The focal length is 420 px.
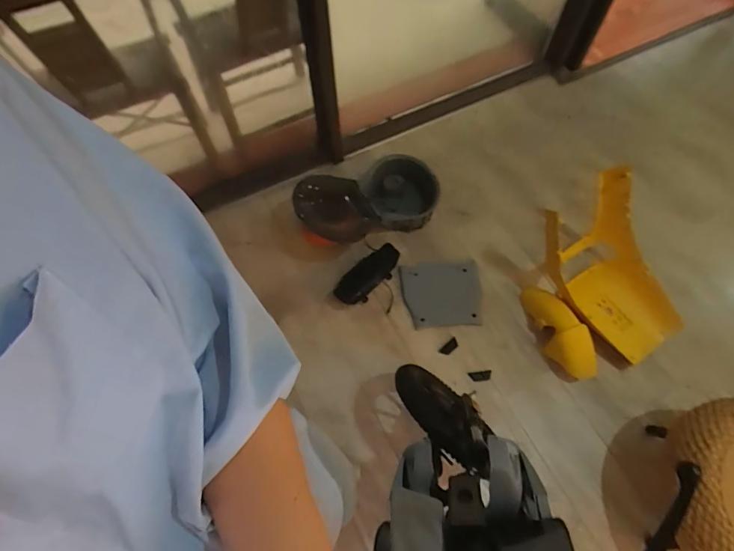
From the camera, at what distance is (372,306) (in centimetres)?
149.7

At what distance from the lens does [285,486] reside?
0.932ft

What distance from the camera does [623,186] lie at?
1.32 m

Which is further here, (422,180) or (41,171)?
(422,180)

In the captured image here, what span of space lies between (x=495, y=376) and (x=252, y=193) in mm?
1105

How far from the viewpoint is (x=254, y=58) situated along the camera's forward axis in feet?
4.32

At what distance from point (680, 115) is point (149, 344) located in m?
2.02

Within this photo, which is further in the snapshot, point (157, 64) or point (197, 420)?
point (157, 64)

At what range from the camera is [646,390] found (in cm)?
132.9

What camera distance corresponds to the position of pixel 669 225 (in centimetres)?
159.3

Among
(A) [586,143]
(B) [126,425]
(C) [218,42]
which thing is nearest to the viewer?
(B) [126,425]

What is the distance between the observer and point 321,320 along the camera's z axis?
4.851 ft

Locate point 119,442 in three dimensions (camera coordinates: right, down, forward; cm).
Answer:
(-16.0, 10.7, 26.9)

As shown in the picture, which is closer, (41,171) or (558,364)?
(41,171)

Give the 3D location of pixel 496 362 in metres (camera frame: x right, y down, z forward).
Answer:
(0.433, 0.291, 1.392)

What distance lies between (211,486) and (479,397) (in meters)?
1.21

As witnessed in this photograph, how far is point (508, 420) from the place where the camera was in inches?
52.82

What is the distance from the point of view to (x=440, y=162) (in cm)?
176.0

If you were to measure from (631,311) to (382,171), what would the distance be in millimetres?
994

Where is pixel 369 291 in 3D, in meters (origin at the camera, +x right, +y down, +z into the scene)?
(0.011, 0.056, 1.454)

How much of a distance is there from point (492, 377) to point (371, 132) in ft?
3.78

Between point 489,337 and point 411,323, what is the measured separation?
0.27 metres

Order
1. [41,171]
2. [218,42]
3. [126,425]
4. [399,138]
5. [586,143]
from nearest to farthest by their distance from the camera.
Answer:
[41,171], [126,425], [218,42], [586,143], [399,138]
